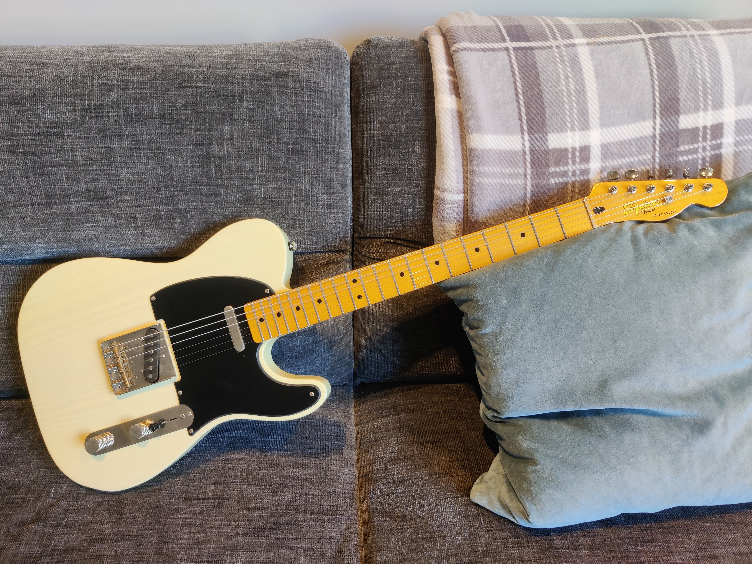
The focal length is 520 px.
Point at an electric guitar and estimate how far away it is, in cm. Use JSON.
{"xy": [229, 326], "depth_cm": 70.0}
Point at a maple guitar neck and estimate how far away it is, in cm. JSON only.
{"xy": [477, 250], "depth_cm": 67.8}
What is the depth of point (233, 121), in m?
0.727
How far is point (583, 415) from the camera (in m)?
0.629
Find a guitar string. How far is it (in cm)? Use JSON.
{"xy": [423, 277], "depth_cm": 68.4}
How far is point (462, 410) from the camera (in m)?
0.788
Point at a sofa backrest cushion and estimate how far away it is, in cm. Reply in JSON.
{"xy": [399, 214], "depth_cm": 78.4}
